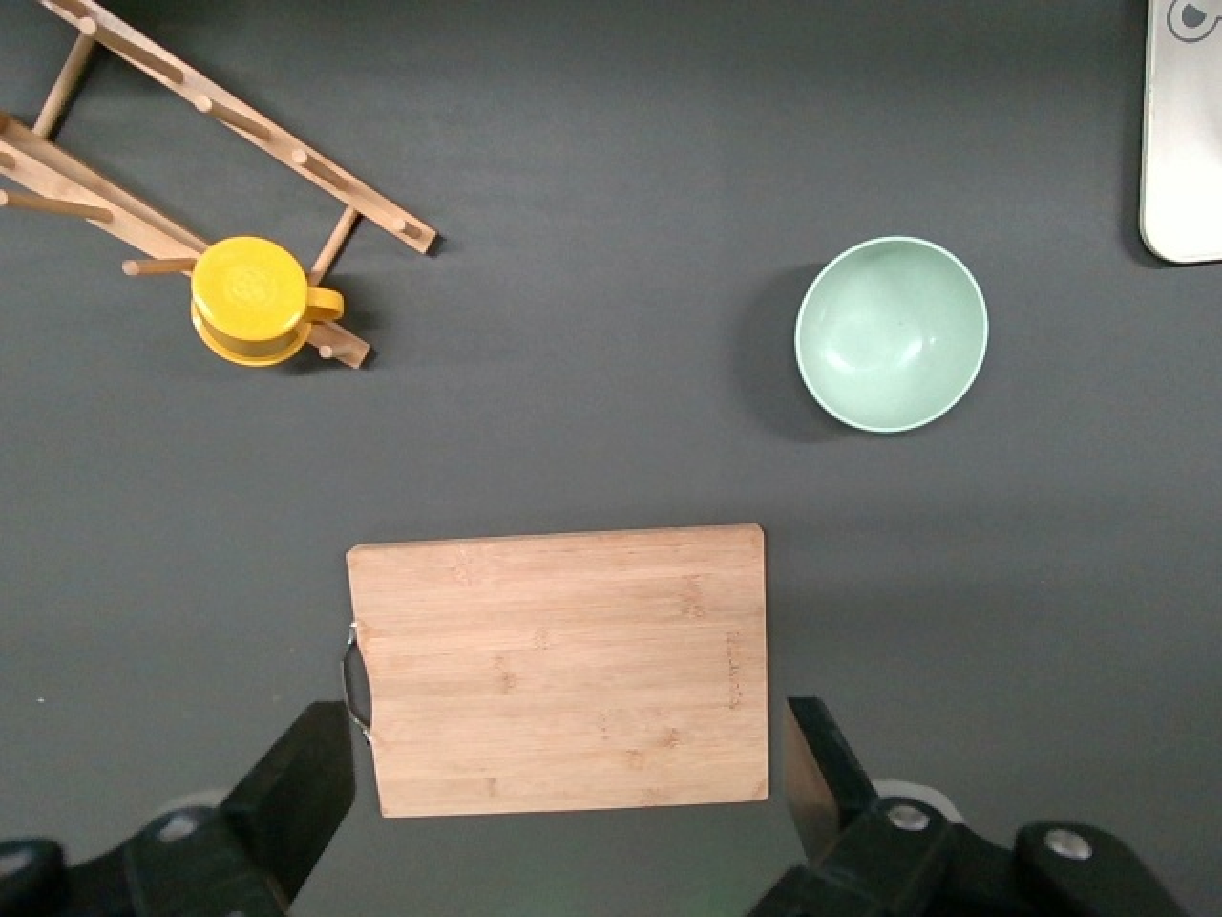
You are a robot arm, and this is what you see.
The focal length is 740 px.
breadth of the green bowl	13.5 cm
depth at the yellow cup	45.9 cm
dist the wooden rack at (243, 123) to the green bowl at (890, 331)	46.4 cm
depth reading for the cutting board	60.3 cm
